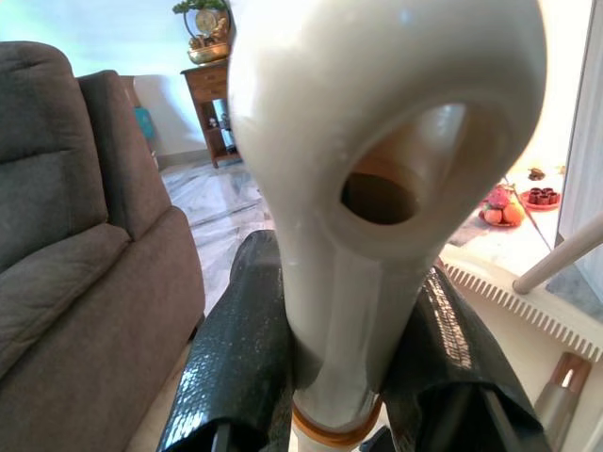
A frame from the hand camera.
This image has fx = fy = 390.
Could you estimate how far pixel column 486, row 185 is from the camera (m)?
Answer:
0.061 m.
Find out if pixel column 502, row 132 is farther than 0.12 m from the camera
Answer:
No.
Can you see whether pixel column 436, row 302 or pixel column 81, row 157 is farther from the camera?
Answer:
Pixel column 81, row 157.
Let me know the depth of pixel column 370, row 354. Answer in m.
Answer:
0.065 m.
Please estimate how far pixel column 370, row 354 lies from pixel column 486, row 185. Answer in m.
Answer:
0.033 m.
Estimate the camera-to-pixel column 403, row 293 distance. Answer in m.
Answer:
0.058 m.
